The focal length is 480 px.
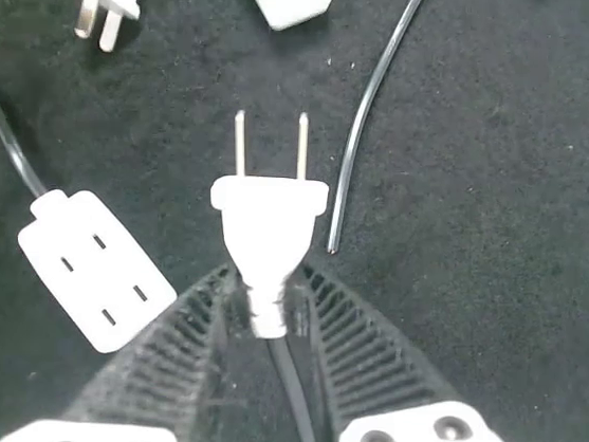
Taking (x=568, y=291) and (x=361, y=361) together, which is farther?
(x=568, y=291)

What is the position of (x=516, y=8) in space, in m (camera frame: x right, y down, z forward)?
(0.105, -0.100, 0.225)

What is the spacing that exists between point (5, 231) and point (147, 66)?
8.0 centimetres

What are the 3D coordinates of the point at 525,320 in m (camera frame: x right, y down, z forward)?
(0.096, 0.042, 0.199)

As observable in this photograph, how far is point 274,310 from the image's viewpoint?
0.371 ft

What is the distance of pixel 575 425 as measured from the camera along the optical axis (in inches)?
7.71

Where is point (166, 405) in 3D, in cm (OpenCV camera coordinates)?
(-2.1, 3.1, 8.1)

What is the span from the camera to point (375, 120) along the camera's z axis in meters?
0.203

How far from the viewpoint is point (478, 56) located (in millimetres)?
217

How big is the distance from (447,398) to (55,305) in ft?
0.462

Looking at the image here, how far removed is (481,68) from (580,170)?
6.4 centimetres

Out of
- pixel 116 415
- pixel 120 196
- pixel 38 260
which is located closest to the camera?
pixel 116 415

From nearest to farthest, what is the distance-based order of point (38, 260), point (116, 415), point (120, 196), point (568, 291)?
point (116, 415), point (38, 260), point (120, 196), point (568, 291)

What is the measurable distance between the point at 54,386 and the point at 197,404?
10.9cm

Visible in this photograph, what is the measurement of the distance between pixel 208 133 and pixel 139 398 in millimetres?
126

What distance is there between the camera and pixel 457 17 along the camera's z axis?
21.8 cm

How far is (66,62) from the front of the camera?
184 millimetres

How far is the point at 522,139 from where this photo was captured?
21.4cm

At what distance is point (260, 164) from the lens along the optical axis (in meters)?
0.191

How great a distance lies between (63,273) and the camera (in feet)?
0.505

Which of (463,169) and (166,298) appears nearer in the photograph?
(166,298)

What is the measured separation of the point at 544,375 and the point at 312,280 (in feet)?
0.450

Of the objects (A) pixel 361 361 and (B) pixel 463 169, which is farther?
(B) pixel 463 169
